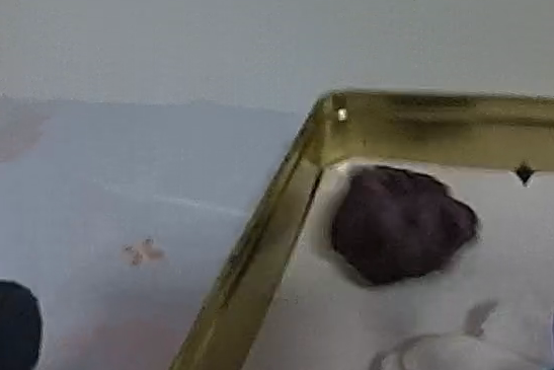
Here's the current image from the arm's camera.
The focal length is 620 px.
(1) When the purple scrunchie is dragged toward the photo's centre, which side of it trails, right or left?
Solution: right
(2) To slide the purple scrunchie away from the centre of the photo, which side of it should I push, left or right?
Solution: left
